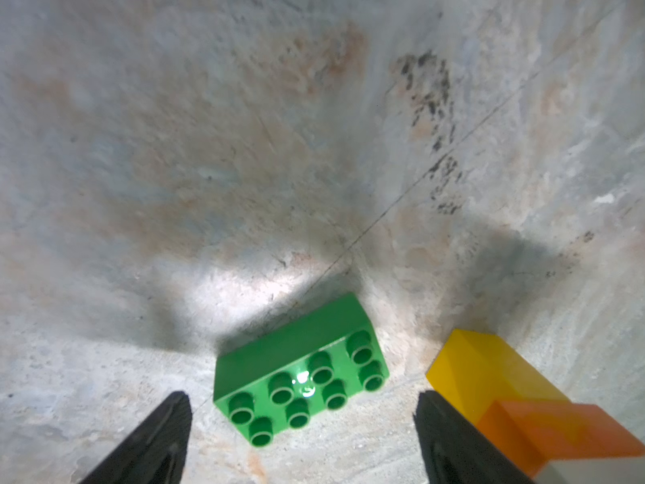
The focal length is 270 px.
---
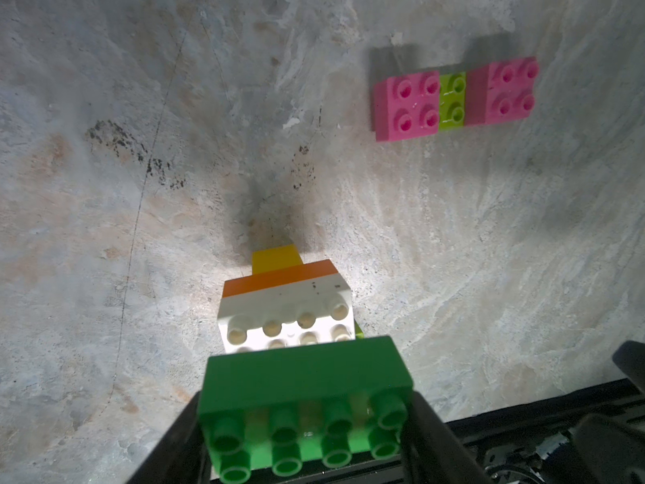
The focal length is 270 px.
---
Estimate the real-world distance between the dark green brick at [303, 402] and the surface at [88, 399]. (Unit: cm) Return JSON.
{"value_cm": 22}
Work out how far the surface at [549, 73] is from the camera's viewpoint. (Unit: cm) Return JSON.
{"value_cm": 21}
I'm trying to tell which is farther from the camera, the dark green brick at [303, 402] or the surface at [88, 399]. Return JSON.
{"value": "surface at [88, 399]"}
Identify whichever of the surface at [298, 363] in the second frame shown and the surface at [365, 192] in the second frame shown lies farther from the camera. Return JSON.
{"value": "surface at [365, 192] in the second frame shown"}
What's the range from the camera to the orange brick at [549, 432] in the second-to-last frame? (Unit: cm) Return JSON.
{"value_cm": 10}
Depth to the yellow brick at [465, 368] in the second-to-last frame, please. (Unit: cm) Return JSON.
{"value_cm": 13}
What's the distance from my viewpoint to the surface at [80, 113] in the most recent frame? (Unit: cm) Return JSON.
{"value_cm": 14}
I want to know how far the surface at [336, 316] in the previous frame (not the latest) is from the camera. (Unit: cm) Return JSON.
{"value_cm": 11}
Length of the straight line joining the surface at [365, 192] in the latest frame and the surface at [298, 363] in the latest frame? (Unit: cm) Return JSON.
{"value_cm": 14}
